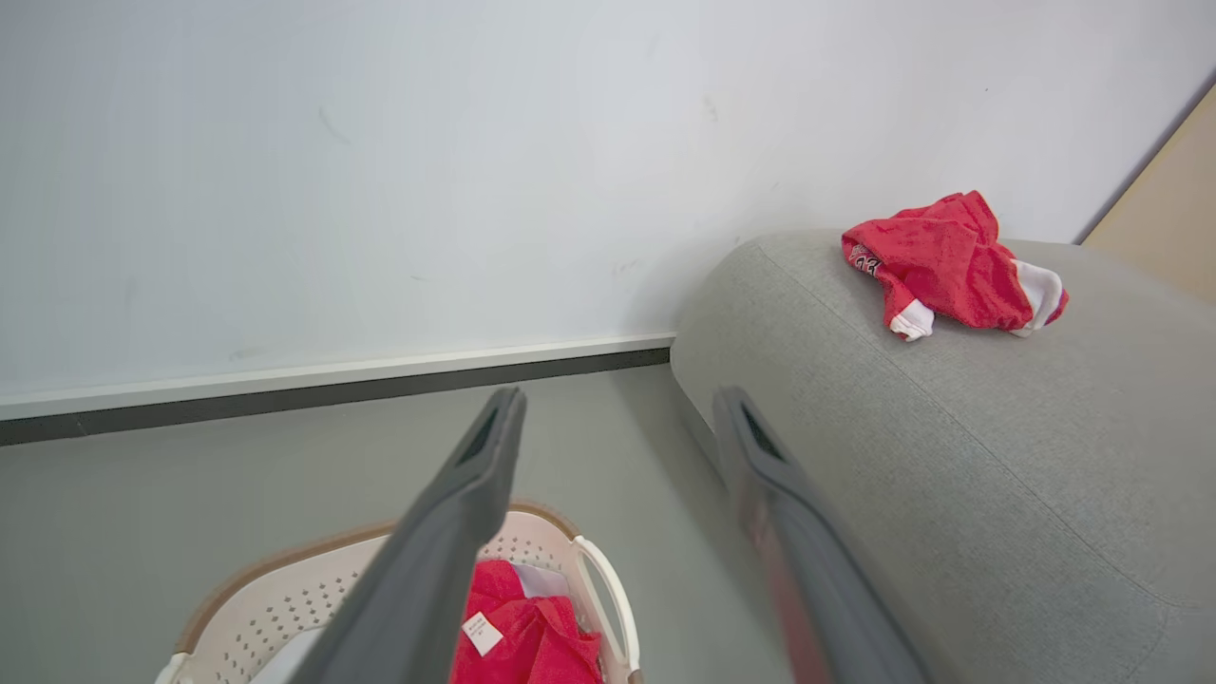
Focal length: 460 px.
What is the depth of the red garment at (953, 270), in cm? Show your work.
Real span ≈ 12.8 cm
Edge pixels: (933, 204), (971, 326)
Span in pixels = √((971 - 933)² + (326 - 204)²) = 128 px
Depth = focal length · real span / span in pixels = 460 · 12.8 / 128 = 46.0 cm
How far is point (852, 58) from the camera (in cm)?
60.8
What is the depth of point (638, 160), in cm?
58.9
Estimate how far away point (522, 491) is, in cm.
60.7
